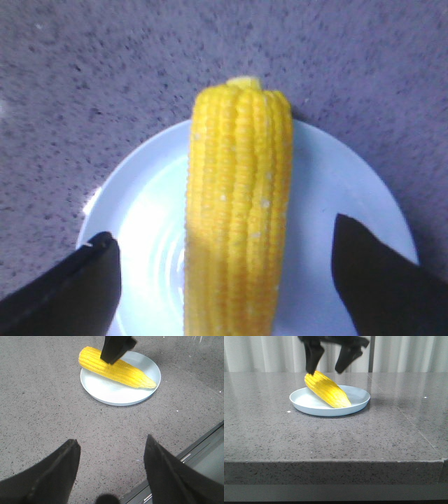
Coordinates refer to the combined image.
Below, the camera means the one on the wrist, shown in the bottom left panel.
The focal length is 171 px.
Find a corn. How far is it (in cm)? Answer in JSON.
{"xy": [122, 371], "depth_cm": 36.2}
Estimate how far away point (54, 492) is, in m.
0.082
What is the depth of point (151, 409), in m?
0.351
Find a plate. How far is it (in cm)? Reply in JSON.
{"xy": [105, 392], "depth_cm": 37.8}
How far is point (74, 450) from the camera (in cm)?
11.1
